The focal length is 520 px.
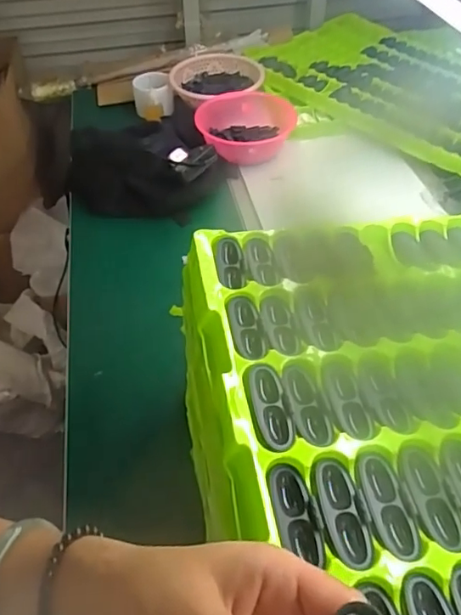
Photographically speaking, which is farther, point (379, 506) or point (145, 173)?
point (145, 173)

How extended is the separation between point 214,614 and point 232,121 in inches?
37.60

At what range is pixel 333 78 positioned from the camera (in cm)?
109.5

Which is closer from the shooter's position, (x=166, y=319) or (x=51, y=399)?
(x=166, y=319)

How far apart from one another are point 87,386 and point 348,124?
73.6 centimetres

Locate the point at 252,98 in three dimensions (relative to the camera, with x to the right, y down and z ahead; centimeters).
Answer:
(4.5, -42.2, 102.2)

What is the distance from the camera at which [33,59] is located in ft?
4.685

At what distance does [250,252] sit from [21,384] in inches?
37.24

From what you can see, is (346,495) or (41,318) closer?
(346,495)

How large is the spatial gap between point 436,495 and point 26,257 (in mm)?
1123

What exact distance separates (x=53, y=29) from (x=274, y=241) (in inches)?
48.43

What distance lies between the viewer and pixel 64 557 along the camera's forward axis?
0.271 metres

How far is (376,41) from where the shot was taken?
47.09 inches

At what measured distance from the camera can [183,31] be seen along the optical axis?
1.326 meters

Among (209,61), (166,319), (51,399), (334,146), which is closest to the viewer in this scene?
(166,319)

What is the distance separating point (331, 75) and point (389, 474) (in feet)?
3.166

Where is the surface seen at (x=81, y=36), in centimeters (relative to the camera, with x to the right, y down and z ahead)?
(-41.8, -75.8, 139.1)

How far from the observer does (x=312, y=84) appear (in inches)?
42.78

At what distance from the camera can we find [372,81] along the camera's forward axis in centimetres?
110.3

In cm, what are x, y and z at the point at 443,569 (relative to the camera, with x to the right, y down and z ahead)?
(12.5, 15.3, 33.0)

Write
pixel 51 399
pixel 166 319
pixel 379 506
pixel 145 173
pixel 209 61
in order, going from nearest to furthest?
pixel 379 506 < pixel 166 319 < pixel 145 173 < pixel 209 61 < pixel 51 399

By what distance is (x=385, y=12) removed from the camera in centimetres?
139.1

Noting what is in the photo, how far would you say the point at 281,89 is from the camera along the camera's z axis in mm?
1079
